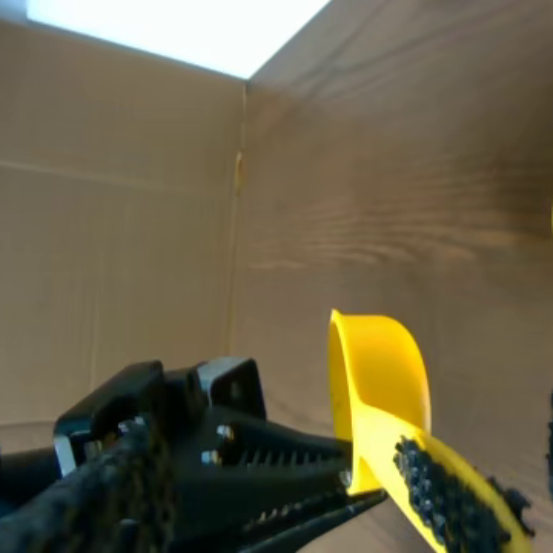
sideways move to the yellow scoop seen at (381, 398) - 13 millimetres to the right
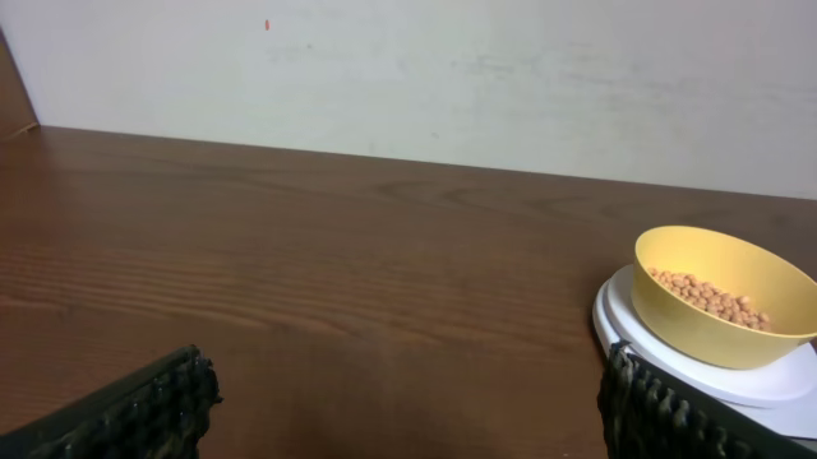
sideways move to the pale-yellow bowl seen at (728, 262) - 251 millimetres to the right
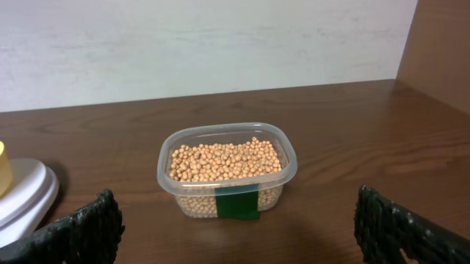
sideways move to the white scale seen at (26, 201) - 250 millimetres to the left
